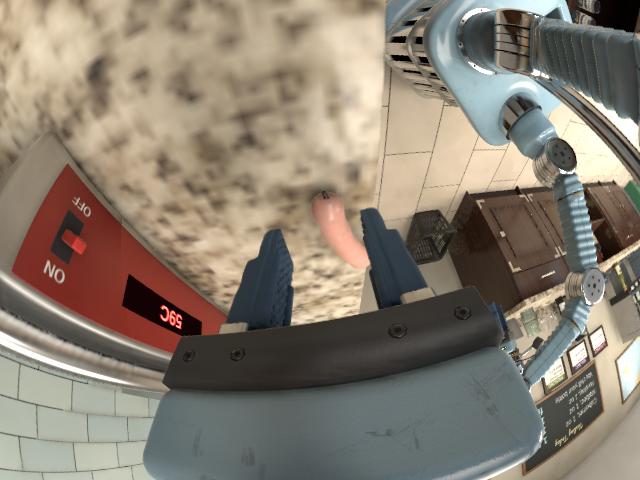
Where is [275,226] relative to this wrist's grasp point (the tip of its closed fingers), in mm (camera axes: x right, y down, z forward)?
(-42, -11, 68)

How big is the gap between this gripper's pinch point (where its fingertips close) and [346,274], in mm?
176

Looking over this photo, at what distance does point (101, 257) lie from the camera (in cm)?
14.3

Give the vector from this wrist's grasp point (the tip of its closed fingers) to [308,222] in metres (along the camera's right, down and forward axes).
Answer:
(-0.013, -0.015, 0.069)

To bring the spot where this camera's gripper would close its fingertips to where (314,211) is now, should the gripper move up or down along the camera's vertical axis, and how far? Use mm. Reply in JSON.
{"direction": "up", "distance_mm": 20}

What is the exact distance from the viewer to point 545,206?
1415 millimetres

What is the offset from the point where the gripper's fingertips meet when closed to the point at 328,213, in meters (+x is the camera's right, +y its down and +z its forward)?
(0.003, -0.018, 0.027)

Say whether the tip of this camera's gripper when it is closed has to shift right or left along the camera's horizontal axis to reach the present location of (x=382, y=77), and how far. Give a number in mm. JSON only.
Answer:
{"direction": "right", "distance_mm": 32}

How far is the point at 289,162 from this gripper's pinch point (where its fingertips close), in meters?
0.058

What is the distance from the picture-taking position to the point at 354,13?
0.088 m

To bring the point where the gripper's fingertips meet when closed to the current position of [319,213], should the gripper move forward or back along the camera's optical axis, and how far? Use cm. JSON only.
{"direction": "forward", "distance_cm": 2.9}

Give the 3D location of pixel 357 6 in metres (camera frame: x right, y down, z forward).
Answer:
(0.018, -0.113, 0.085)

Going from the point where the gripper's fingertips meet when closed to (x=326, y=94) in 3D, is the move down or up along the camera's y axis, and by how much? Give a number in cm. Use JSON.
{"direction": "up", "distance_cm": 8.1}

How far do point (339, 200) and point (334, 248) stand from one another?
5.4 cm

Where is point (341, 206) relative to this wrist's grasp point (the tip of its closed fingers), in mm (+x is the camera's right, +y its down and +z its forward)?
(13, -24, 31)

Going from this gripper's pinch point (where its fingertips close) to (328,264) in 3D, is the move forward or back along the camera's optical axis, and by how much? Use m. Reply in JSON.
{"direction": "forward", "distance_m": 0.139}

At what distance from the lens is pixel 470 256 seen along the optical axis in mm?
1653

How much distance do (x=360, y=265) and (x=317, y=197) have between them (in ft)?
0.327

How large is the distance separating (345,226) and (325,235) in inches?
0.70

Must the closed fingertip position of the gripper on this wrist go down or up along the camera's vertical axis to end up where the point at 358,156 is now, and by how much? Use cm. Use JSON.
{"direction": "up", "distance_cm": 5.7}
